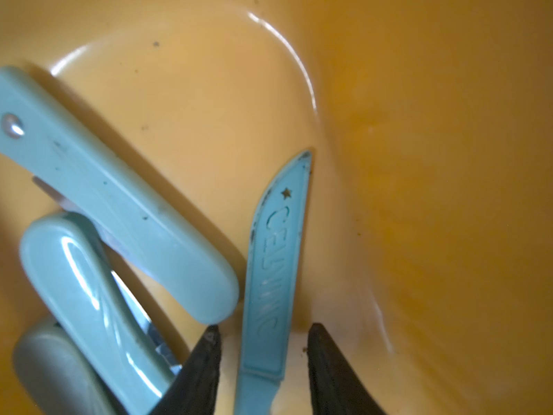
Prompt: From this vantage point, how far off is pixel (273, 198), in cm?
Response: 8cm.

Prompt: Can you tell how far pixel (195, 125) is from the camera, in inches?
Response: Close to 3in.

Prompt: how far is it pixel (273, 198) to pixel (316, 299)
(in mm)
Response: 47mm

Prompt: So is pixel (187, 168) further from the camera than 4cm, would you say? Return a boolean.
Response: True

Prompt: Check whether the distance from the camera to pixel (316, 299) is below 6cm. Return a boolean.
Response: False

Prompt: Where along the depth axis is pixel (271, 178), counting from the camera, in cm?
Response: I'd estimate 9cm.

